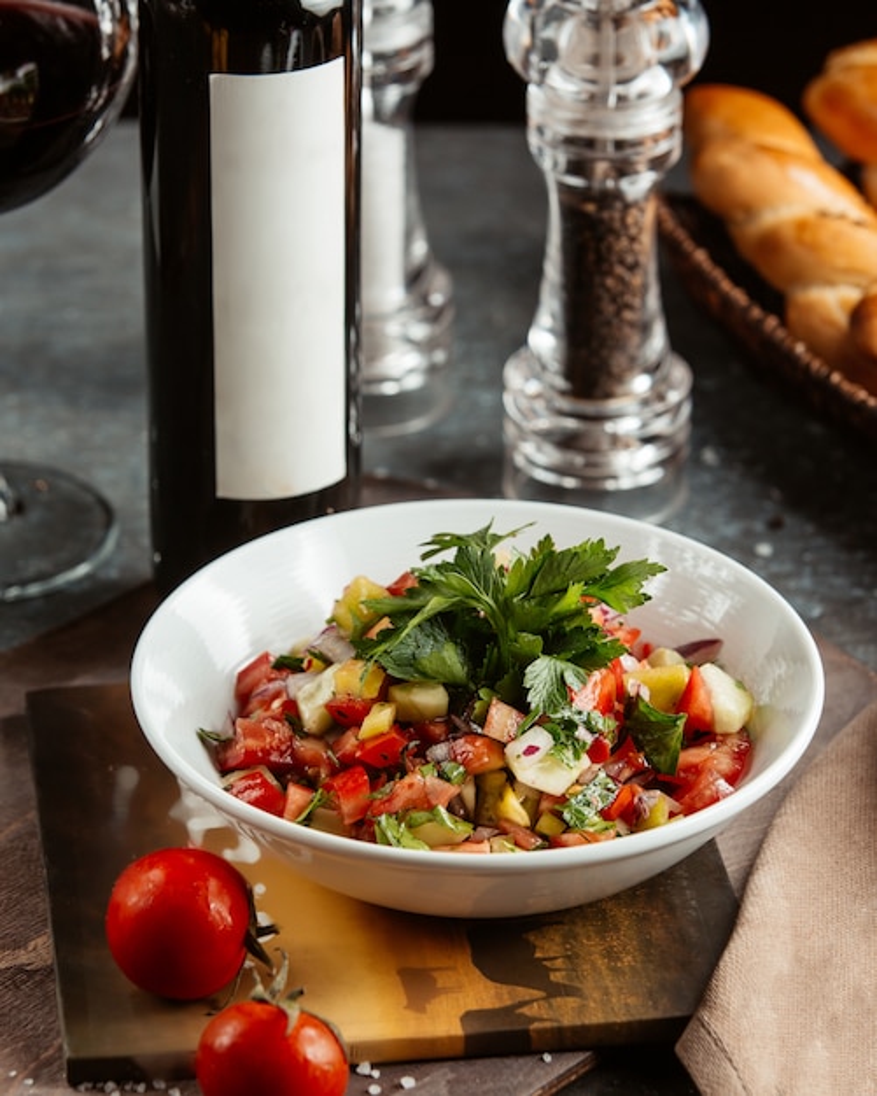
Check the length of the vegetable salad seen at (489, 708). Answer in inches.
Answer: Probably 6.4 inches.
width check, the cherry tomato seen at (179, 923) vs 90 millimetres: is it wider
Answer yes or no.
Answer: no
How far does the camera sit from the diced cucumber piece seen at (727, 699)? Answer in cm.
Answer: It's 84.5 centimetres away.
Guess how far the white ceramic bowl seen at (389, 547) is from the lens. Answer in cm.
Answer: It's about 92.4 centimetres away.
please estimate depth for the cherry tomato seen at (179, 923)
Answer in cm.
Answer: Depth: 76.8 centimetres.
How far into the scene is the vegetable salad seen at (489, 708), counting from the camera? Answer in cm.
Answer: Estimated at 81.2 centimetres.
